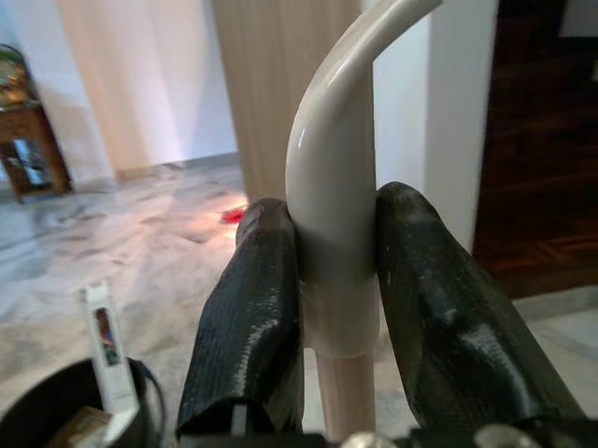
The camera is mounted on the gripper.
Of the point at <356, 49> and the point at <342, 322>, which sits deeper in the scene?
The point at <342, 322>
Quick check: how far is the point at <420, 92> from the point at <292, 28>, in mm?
469 mm
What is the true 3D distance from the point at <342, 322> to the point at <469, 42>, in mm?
856 mm
